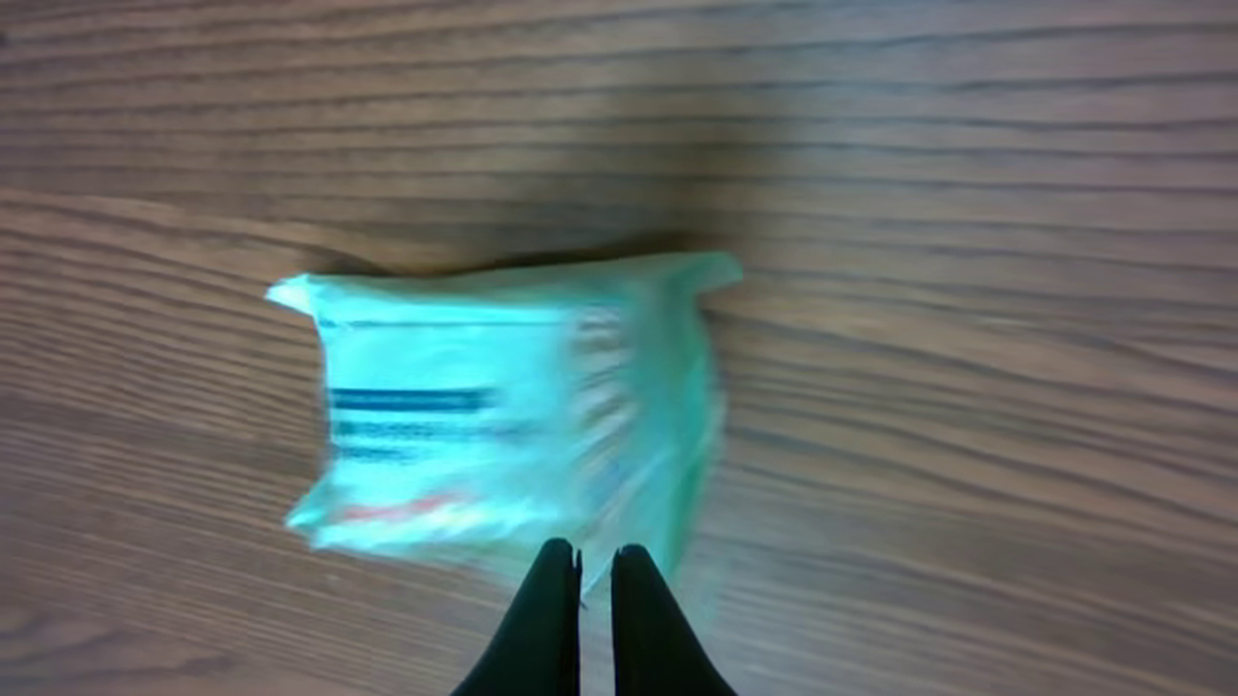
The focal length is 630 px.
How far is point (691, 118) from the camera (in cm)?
15.4
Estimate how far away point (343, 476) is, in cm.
16.6
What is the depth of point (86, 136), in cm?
18.5
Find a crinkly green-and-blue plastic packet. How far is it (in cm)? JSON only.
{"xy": [527, 399], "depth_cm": 15.2}
